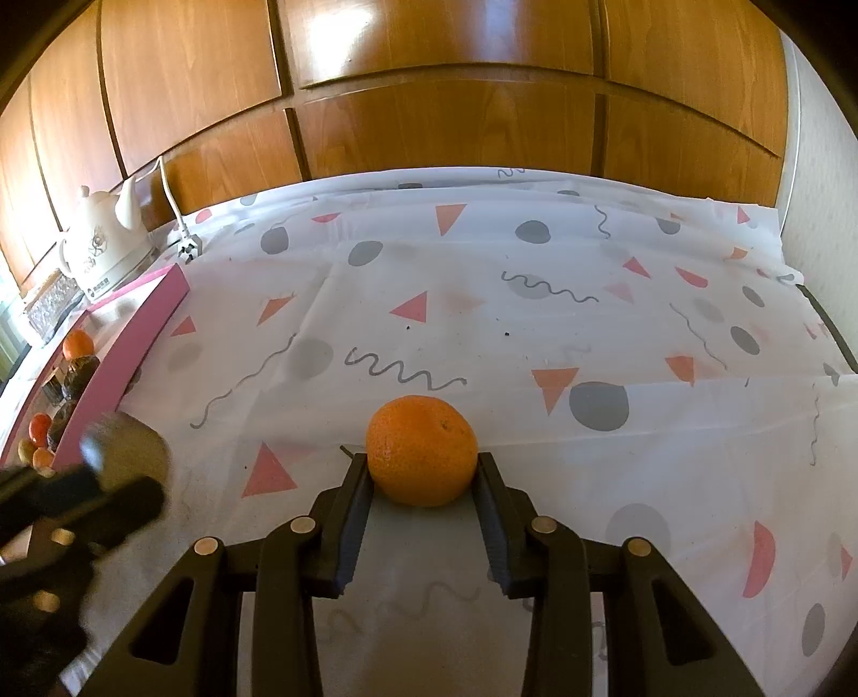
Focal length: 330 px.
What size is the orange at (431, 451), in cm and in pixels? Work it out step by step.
Real size ≈ 3.8 cm
Edges: (366, 446), (476, 456)
Size in pixels = √((476 − 366)² + (456 − 446)²) = 110 px
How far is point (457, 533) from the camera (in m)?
0.106
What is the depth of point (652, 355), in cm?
15.4
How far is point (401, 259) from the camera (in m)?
0.235
